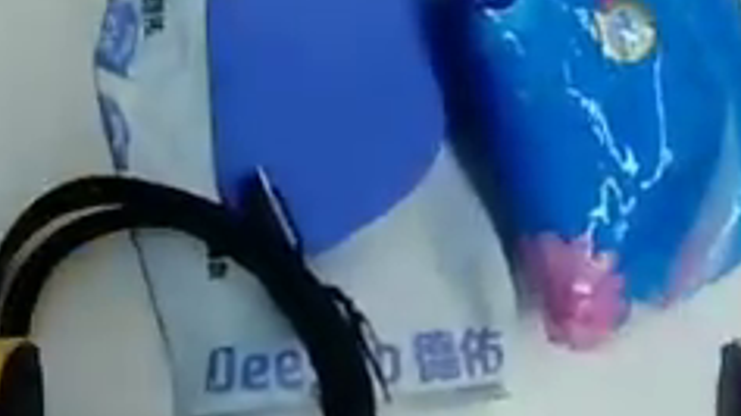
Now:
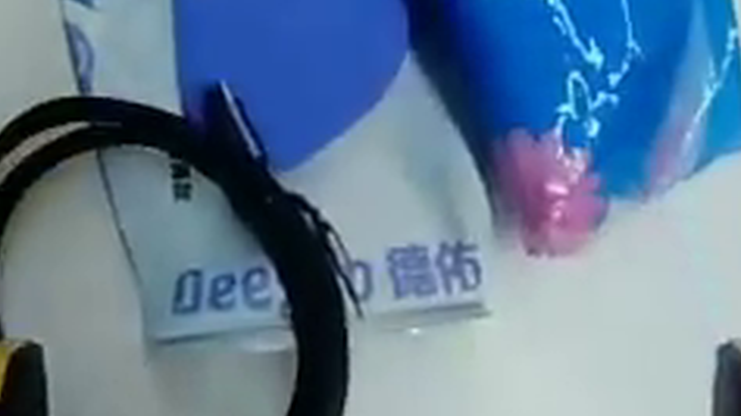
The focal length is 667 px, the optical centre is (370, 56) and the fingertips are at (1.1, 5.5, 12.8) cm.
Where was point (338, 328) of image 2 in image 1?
[367, 410]
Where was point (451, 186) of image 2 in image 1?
[481, 277]
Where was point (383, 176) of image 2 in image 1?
[414, 267]
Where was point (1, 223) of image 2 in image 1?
[32, 295]
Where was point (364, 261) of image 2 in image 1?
[392, 345]
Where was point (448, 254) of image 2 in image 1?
[473, 340]
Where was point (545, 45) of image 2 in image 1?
[583, 153]
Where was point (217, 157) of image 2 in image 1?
[254, 246]
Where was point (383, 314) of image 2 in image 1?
[409, 395]
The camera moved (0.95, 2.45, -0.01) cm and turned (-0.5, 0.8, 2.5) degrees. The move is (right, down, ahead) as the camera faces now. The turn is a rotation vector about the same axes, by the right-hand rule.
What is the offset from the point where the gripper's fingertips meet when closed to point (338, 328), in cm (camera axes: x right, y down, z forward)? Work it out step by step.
Same point in image 1: (367, 410)
Lens distortion: too large to triangulate
Estimated depth ≈ 16.1 cm
Right of the camera ≈ -0.8 cm
Down from the camera ≈ 7.0 cm
Offset = (right, down, depth) - fingertips = (-0.8, 7.0, 16.1) - (1.1, 5.5, 12.8) = (-1.9, 1.5, 3.3) cm
Is that point where the fingertips would close? no
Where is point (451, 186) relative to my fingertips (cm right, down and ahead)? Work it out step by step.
Same point in image 1: (481, 277)
Lens distortion: too large to triangulate
Estimated depth ≈ 19.0 cm
Right of the camera = (x - centre x) * depth / focal length = (451 - 370) * 19.0 / 667 = 2.3 cm
Down from the camera = (y - centre y) * depth / focal length = (186 - 56) * 19.0 / 667 = 3.7 cm
Offset = (right, down, depth) - fingertips = (2.3, 3.7, 19.0) - (1.1, 5.5, 12.8) = (1.2, -1.8, 6.2) cm
Is that point where the fingertips would close? no
